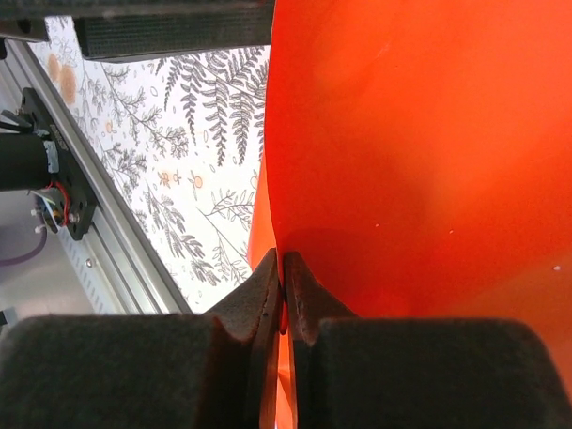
**What's the depth to the spot at pixel <389, 163>? In centimetres, please. Digits only.**
15.8

**What's the distance between the spot at pixel <74, 95> and the spot at pixel <389, 163>? In centimetres, please. Digits only.**
35.2

**Report the depth value at the spot at pixel <85, 108>. In centimetres, please. Digits only.**
36.3

**What's the z-distance of the spot at pixel <380, 201> from the camera? In centimetres, please. Digits only.**
16.1

**How far back from the lens is the spot at pixel <87, 131>? In centimetres, please. Digits only.**
36.6

**At what distance from the camera does the spot at pixel <74, 95> appear? In centimetres, please. Digits only.**
37.3

**How far from the camera would you say the spot at pixel <556, 244> is? In centimetres, please. Digits only.**
13.1

**I'd like the distance from the camera to the spot at pixel <438, 130>. In centimetres, please. Digits only.**
14.7

